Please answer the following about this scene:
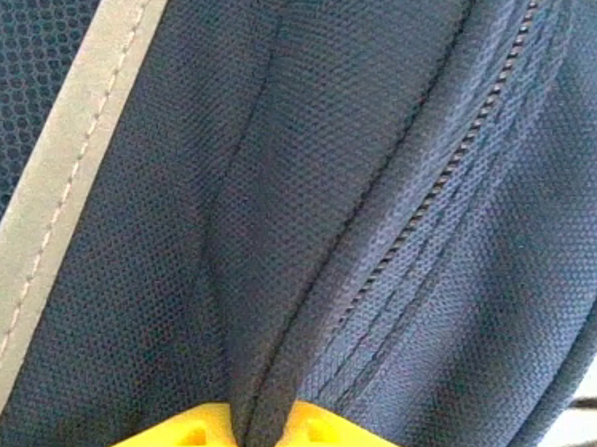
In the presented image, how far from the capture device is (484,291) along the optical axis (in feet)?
0.340

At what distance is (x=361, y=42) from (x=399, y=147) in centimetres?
1.5

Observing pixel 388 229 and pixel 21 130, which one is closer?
pixel 388 229

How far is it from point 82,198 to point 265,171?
0.043 metres

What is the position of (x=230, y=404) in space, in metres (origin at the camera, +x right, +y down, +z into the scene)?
(-0.009, 0.025, 0.084)

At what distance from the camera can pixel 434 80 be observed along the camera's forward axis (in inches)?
3.17

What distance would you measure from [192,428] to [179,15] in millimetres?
73

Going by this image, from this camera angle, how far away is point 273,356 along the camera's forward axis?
0.081m

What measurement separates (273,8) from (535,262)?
5.9 centimetres

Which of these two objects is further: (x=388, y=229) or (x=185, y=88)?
(x=185, y=88)

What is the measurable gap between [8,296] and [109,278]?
1.8 centimetres

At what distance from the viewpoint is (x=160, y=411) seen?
4.23 inches

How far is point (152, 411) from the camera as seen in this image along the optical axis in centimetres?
10.8

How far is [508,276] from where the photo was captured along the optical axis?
4.10 inches

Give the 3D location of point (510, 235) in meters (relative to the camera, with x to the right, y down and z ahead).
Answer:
(0.034, 0.002, 0.103)

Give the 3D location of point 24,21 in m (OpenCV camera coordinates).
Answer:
(-0.058, -0.043, 0.129)

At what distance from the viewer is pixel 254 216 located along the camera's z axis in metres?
0.089

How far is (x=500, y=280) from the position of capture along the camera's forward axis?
0.104 m

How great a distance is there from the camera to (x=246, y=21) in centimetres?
10.5

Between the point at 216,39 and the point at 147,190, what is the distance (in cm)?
2.9
